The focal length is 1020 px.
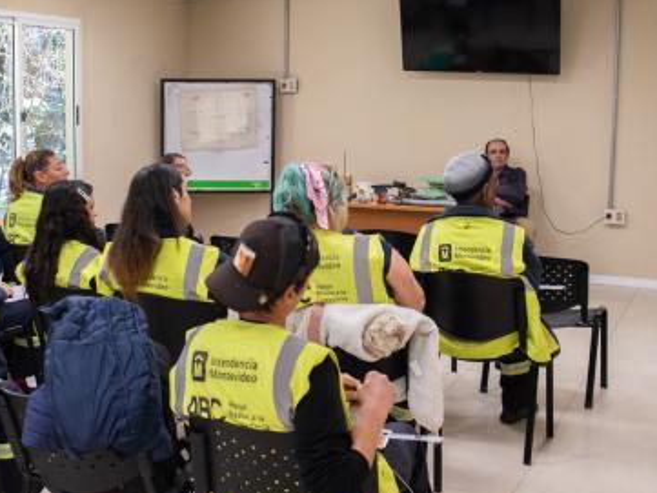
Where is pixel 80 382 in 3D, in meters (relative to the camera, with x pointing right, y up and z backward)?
(-0.63, -0.35, -2.55)

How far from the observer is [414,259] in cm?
421

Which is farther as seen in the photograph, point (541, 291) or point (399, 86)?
point (399, 86)

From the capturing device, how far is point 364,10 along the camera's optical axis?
31.1 feet

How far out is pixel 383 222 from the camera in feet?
28.0

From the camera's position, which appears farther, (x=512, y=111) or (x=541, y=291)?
(x=512, y=111)

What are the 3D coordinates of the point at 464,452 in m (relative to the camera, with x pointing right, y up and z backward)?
(0.56, -0.86, -4.36)

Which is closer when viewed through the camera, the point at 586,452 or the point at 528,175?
the point at 586,452

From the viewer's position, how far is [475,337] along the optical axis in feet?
13.6

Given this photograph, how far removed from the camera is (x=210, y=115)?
982cm

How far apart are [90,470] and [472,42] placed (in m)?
6.92

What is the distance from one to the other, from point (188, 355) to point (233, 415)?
0.18 metres

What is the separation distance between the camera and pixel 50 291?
12.6 ft

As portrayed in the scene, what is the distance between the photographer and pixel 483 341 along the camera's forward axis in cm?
416

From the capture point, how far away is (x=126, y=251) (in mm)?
3444

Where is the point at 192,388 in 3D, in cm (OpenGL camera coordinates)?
(-31, -33, -234)

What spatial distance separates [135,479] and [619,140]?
676cm

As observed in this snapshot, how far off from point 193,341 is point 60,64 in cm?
694

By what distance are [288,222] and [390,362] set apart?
1.19 metres

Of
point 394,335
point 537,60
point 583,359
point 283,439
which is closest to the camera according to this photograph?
point 283,439

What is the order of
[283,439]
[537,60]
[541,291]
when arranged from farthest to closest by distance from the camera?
1. [537,60]
2. [541,291]
3. [283,439]

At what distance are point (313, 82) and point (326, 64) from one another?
21cm

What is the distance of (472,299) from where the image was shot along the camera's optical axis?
4.12m
